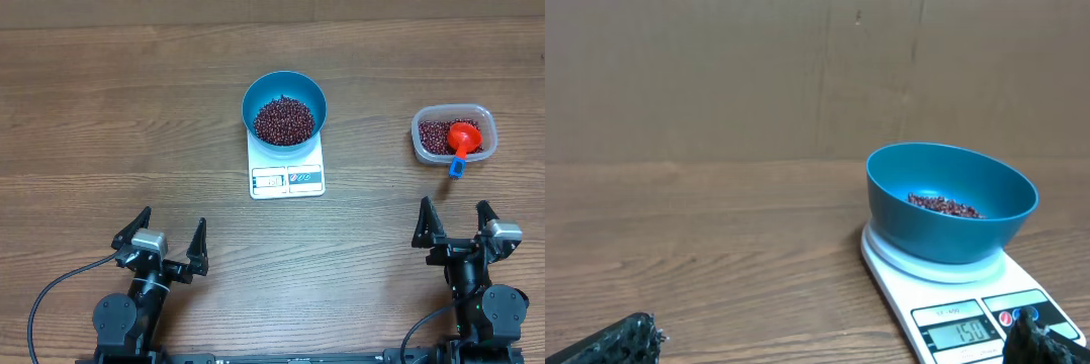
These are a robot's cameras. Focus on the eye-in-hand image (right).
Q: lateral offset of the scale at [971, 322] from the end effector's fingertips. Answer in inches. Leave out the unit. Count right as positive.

5

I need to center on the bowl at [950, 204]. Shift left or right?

right

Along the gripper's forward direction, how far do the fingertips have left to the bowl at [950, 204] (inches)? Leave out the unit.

12

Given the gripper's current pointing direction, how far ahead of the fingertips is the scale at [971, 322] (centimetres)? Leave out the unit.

16

